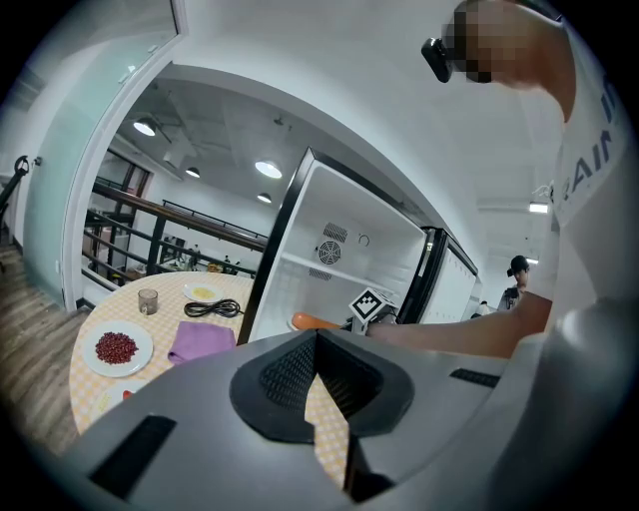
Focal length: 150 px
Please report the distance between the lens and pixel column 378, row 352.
69 millimeters

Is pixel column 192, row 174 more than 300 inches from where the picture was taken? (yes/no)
no

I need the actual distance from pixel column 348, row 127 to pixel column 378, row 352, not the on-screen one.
1375 millimeters

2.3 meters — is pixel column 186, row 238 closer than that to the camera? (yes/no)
no

